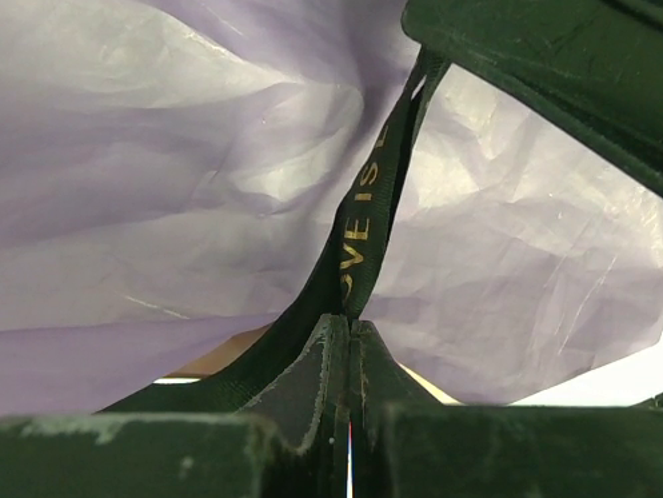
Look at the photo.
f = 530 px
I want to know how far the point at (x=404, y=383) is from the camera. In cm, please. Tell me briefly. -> Relative to the camera, the point at (x=404, y=383) sits at a depth of 9.2 cm.
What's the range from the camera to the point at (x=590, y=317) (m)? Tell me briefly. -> The distance between the lens and the point at (x=590, y=317) is 0.235 m.
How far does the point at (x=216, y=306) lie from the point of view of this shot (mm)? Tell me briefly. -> Measured from the camera, the point at (x=216, y=306) is 186 mm away.
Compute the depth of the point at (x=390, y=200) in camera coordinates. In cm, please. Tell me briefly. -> The point at (x=390, y=200) has a depth from the camera of 15.7 cm.
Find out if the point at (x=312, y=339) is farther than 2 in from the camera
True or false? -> True
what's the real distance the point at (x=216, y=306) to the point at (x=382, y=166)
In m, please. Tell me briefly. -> Going straight from the point at (x=216, y=306) to the point at (x=382, y=166) covers 0.076 m.
